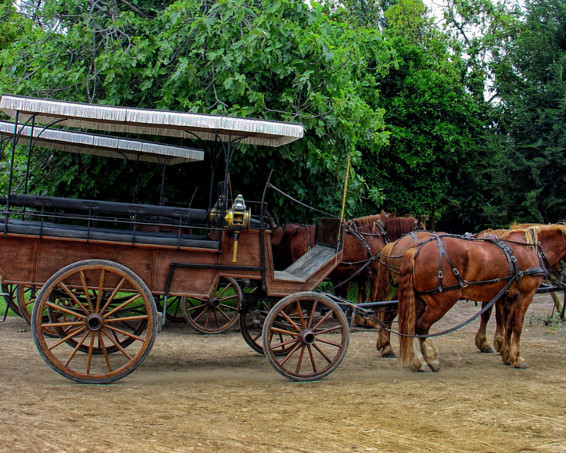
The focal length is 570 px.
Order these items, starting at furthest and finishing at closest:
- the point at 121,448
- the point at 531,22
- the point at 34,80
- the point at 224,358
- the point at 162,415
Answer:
the point at 531,22 > the point at 34,80 > the point at 224,358 > the point at 162,415 > the point at 121,448

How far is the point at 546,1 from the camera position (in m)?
14.6

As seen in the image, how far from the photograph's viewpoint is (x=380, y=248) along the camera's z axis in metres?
9.27

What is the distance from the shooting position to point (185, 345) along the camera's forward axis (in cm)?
774

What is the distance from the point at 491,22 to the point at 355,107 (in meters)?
14.3

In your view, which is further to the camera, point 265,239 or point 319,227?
point 319,227

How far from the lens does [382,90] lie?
52.5 feet

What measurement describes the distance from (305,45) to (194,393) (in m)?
5.60

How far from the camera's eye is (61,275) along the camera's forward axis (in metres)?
4.98

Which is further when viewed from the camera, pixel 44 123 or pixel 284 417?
pixel 44 123

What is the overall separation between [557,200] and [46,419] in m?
12.2

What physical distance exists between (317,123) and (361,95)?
14.0 feet

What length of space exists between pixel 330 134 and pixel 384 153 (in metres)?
5.99

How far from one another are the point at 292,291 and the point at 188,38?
4.98 m

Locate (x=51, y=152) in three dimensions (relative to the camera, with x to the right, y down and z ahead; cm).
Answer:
(-398, -127, 973)

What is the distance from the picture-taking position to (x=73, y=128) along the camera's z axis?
930 cm

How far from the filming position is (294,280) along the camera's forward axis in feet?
19.6

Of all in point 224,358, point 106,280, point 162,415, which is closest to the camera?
point 162,415

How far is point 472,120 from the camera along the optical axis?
15.9 metres

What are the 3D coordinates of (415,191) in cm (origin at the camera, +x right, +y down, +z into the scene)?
(355, -93, 1512)

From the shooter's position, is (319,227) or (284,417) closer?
(284,417)

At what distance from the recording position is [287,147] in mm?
9016

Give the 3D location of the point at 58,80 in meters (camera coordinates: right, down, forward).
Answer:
(-3.54, -2.29, 8.90)
